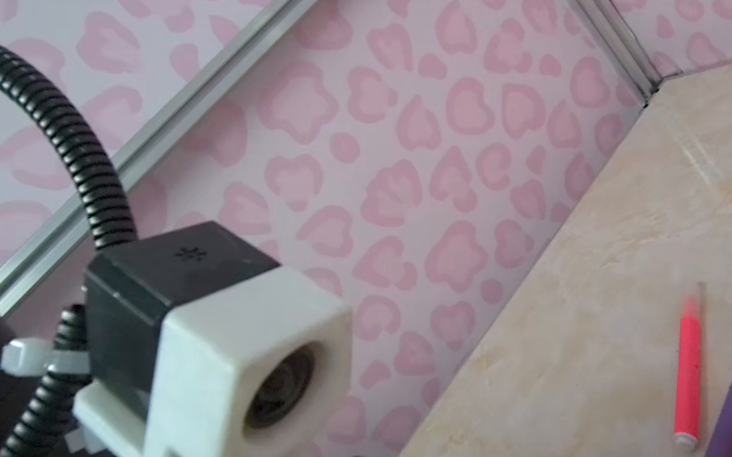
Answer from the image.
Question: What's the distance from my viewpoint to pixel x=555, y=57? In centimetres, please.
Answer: 72.8 cm

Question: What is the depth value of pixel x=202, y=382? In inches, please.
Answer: 4.2 in

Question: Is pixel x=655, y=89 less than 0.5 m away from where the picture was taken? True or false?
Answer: False

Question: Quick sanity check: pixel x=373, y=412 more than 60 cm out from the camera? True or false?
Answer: True

